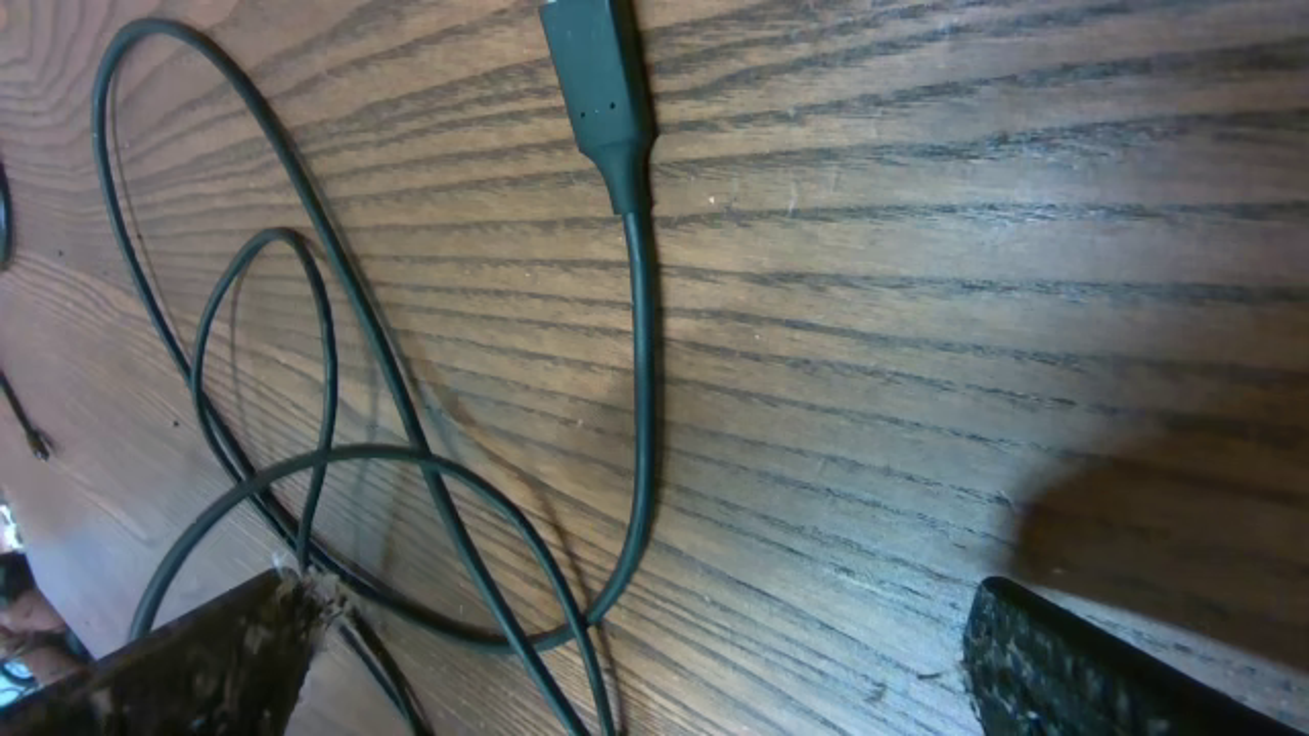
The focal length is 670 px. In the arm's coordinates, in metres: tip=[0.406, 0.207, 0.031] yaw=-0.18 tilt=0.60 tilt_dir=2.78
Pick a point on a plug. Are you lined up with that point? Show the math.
Plug: at (594, 39)
Where the gripper would land if lowered straight down: (762, 496)
Gap right in the picture: about -0.031 m
Gap up in the picture: about 0.080 m
Picture right, in the arm's axes = (cos(yaw), sin(yaw)) = (cos(-0.18), sin(-0.18)) = (0.984, -0.179)
Picture up, in the arm's axes = (-sin(yaw), cos(yaw)) = (0.179, 0.984)
Move = gap right * picture right + gap up * picture up = -0.031 * (0.984, -0.179) + 0.080 * (0.179, 0.984) = (-0.016, 0.084) m
Target = tip + move = (0.406, 0.207) + (-0.016, 0.084) = (0.390, 0.291) m
Length of the move = sqrt((-0.016)^2 + 0.084^2) = 0.086 m
Lined up (within 0.02 m)? 0.086 >= 0.02, so no
